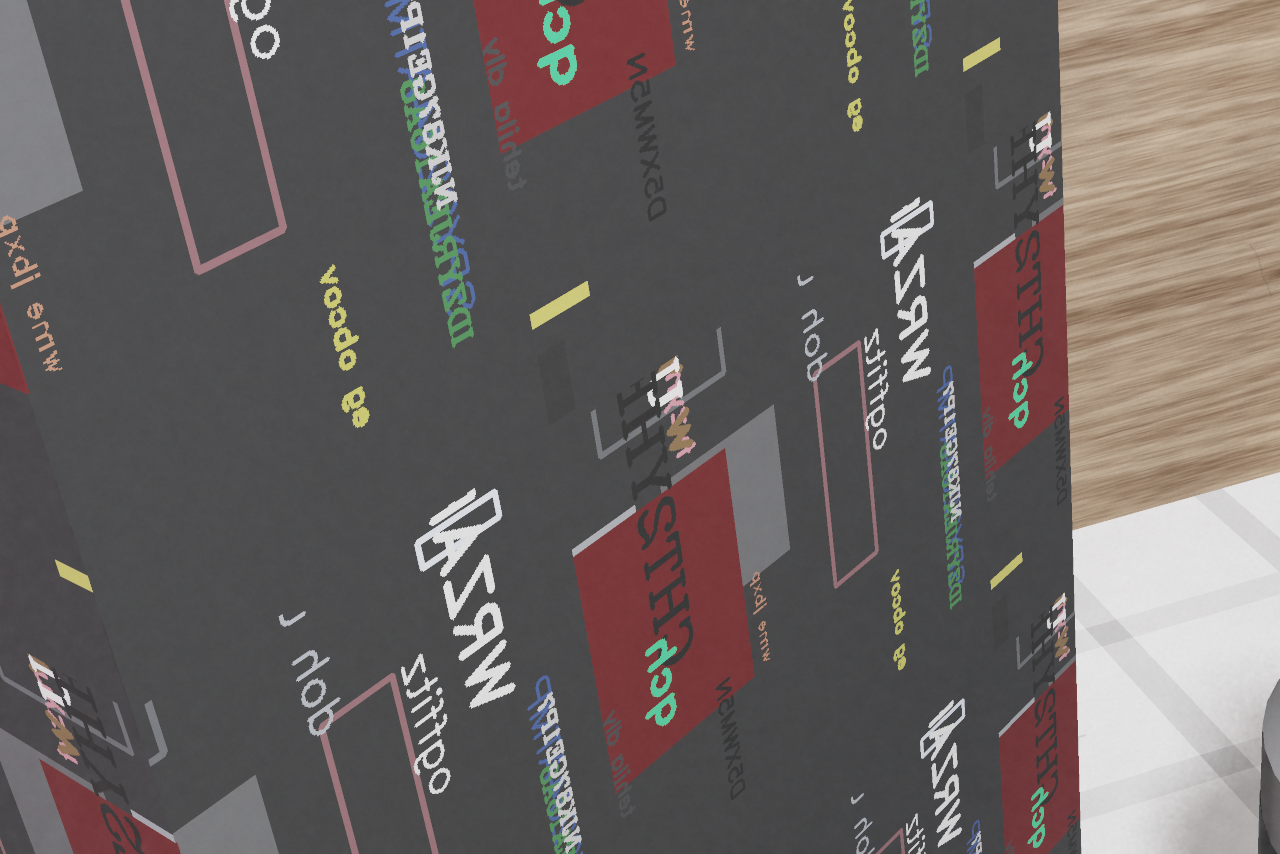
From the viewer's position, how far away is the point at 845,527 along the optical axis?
0.297 m

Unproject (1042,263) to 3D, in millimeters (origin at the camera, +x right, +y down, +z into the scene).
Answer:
(69, -28, 325)

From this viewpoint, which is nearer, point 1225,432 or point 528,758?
point 528,758

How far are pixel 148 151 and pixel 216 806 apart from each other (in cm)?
7.4

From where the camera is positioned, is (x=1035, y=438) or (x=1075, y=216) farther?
(x=1075, y=216)

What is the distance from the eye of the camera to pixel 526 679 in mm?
248

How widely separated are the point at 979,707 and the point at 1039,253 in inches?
3.30

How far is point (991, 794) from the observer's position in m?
0.358

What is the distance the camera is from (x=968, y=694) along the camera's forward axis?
0.342 metres

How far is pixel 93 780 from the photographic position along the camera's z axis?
0.712ft

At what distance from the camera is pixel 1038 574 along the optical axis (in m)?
0.351

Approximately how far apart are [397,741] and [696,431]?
0.201ft

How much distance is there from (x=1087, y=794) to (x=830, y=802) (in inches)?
5.04

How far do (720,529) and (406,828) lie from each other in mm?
64

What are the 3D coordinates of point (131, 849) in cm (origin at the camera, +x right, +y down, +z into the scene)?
(-5.9, 4.9, 21.9)

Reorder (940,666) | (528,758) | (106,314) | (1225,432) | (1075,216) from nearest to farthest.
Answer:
(106,314) < (528,758) < (940,666) < (1075,216) < (1225,432)

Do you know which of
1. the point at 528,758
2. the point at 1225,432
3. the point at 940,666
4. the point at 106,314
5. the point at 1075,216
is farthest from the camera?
the point at 1225,432

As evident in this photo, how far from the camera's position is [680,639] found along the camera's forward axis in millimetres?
271

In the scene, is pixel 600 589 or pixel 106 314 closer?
pixel 106 314

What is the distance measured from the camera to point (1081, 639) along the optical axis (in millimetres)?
470

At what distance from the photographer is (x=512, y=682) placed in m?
0.246

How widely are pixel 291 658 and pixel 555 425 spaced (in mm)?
46

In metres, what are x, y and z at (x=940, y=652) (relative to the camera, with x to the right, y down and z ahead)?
(0.052, 0.039, 0.330)
